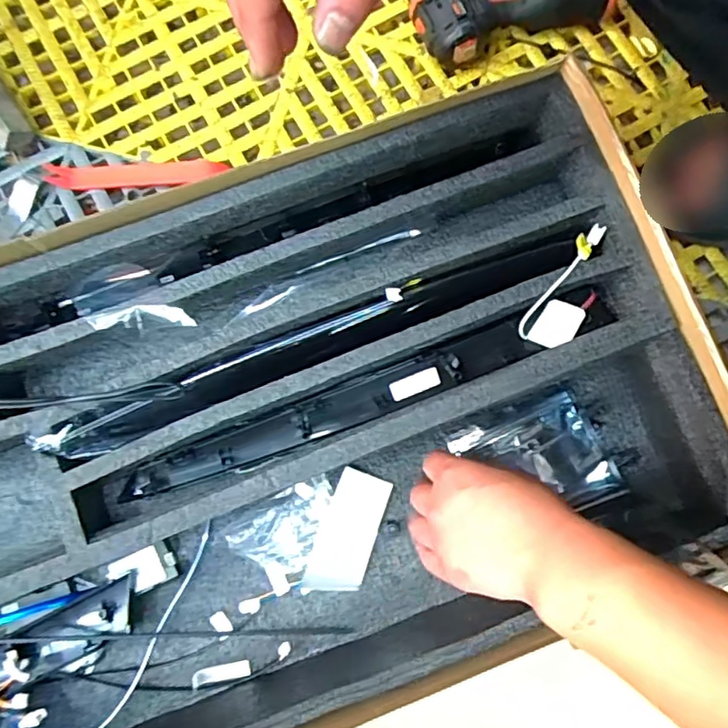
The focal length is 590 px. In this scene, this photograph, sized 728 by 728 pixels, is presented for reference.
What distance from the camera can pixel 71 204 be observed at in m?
0.614

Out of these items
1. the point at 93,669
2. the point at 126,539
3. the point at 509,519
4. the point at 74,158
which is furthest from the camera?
the point at 74,158

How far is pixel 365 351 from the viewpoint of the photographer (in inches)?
17.81

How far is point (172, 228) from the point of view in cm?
45.9

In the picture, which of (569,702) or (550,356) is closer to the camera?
(550,356)

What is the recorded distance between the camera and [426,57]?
2.090 feet

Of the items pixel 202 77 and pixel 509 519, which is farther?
pixel 202 77

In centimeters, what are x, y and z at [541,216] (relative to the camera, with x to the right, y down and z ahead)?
(14.2, -11.8, 47.6)

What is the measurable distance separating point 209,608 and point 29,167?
47.7 cm

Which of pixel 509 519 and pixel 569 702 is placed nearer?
pixel 509 519

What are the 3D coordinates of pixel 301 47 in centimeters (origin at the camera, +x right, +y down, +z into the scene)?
(-6.8, -34.4, 64.6)

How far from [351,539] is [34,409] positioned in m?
0.275

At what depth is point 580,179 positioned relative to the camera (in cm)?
49.7

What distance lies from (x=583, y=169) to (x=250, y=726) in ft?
1.631

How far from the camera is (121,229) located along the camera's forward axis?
1.483 feet

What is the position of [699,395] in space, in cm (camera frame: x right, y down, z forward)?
(25.3, 2.4, 44.8)

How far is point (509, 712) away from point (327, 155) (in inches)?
20.39

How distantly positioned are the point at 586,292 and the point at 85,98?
556 mm

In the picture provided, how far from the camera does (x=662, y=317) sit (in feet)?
1.502

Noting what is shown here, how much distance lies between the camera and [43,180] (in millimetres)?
606

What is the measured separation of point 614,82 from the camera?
640 millimetres

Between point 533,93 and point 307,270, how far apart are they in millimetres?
241

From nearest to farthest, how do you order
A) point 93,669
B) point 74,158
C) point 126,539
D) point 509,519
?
point 509,519, point 126,539, point 93,669, point 74,158
